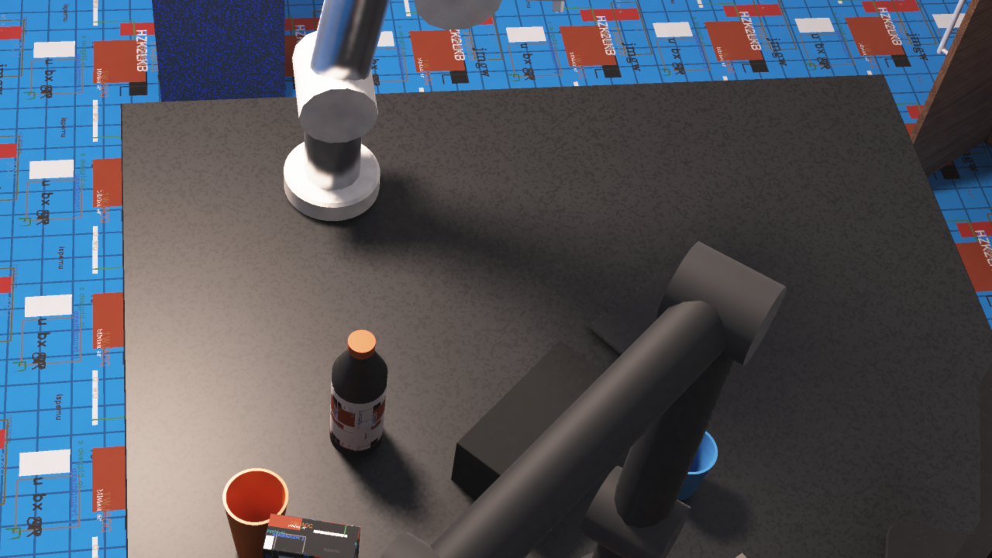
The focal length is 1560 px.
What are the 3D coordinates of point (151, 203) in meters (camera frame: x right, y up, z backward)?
(-0.445, 0.098, -2.017)

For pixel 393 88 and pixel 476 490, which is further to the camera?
pixel 393 88

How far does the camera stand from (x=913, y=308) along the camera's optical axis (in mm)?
2040

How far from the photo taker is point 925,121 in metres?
3.126

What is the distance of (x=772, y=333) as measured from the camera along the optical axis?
6.530 feet

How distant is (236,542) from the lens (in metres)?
1.690

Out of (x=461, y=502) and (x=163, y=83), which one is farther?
(x=163, y=83)

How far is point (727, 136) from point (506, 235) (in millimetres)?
375

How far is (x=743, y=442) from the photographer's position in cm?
188.3

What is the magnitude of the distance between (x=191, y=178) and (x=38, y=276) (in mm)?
1046

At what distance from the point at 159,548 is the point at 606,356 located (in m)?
0.589

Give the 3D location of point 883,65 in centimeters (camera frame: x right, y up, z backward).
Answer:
(88.8, 49.0, -358.2)

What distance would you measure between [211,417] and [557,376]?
408 millimetres

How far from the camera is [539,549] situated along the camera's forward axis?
5.794 feet

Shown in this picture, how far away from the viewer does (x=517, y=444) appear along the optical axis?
5.750ft

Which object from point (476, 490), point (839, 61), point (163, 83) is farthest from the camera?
point (839, 61)

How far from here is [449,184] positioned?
208.9 cm
